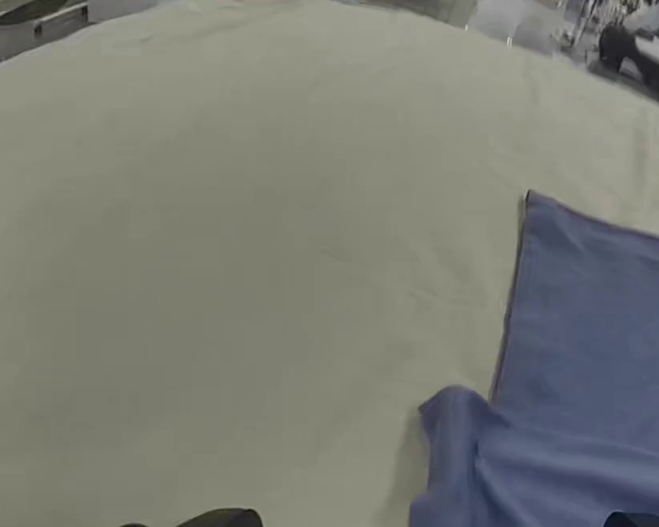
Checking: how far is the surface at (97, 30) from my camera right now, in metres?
The camera is separated from the surface at (97, 30) by 0.58 m.

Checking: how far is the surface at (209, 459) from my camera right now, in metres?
The camera is separated from the surface at (209, 459) by 0.15 m.

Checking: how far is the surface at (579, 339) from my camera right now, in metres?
The camera is separated from the surface at (579, 339) by 0.21 m.

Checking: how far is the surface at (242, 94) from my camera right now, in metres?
The camera is separated from the surface at (242, 94) by 0.40 m.

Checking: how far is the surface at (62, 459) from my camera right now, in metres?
The camera is separated from the surface at (62, 459) by 0.15 m.

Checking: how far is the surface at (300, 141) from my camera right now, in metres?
The camera is separated from the surface at (300, 141) by 0.34 m.

